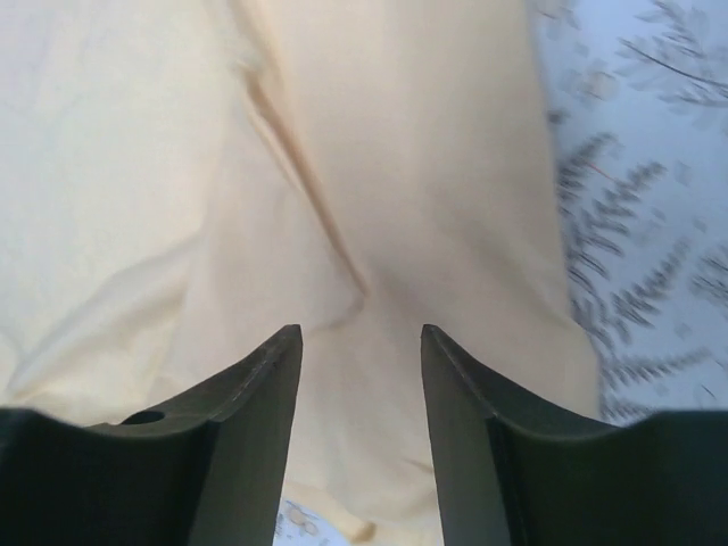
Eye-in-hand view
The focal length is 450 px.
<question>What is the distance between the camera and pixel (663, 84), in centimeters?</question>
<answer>Pixel (663, 84) sits about 14.8 centimeters away.</answer>
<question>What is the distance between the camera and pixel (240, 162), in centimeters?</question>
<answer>Pixel (240, 162) sits about 20.9 centimeters away.</answer>
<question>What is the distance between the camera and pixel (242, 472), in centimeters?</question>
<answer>Pixel (242, 472) sits about 8.0 centimeters away.</answer>
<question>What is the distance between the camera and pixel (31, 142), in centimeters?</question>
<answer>Pixel (31, 142) sits about 25.1 centimeters away.</answer>
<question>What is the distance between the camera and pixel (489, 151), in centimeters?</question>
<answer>Pixel (489, 151) sits about 17.2 centimeters away.</answer>
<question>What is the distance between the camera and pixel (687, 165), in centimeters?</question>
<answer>Pixel (687, 165) sits about 15.2 centimeters away.</answer>
